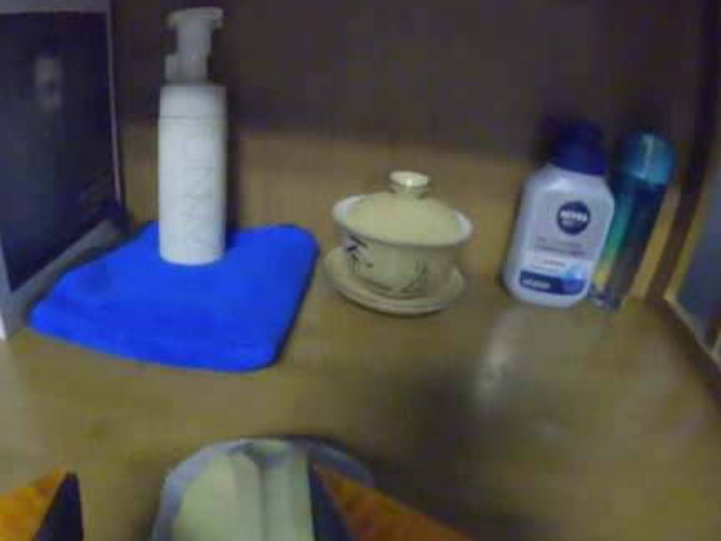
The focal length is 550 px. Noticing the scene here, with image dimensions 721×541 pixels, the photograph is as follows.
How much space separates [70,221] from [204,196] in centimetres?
8.6

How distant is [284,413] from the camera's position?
23.8 cm

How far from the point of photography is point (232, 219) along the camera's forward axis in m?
0.388

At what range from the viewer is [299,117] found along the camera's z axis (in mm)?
352

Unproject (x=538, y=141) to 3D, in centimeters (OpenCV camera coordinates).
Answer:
(12.6, -9.8, 35.1)

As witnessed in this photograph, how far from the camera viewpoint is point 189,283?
0.297 meters

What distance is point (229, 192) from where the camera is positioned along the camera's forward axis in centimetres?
37.9

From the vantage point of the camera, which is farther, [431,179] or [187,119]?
[431,179]

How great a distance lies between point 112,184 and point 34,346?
158 millimetres

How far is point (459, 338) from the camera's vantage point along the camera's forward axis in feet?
1.046

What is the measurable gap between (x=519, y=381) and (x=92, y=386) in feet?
0.723

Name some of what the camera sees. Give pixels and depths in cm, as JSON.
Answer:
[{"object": "teal bottle", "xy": [635, 209], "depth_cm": 34.5}, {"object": "wooden countertop", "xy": [554, 446], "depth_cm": 23.8}, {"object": "white pump bottle", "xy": [191, 144], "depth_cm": 31.1}, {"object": "folded blue cloth", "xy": [177, 301], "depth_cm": 27.5}, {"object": "lidded tea bowl", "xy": [401, 236], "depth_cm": 30.6}]

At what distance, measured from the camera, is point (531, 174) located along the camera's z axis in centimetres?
36.3

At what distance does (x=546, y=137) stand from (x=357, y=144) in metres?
0.131

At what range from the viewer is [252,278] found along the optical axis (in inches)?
12.35

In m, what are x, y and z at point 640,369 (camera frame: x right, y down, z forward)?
(0.181, 0.067, 0.307)

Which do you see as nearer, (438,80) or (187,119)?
(187,119)

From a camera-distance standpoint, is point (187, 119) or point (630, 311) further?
point (630, 311)
